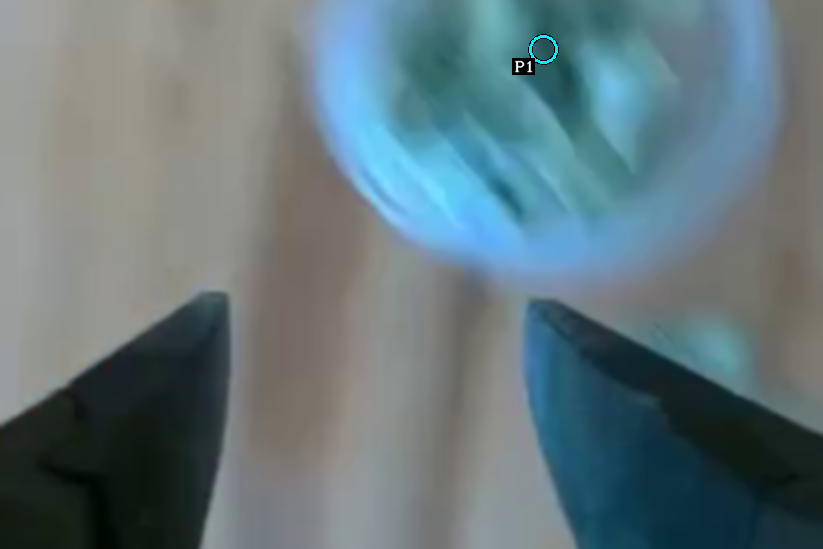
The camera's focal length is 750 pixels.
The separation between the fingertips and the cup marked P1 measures 0.19 meters.
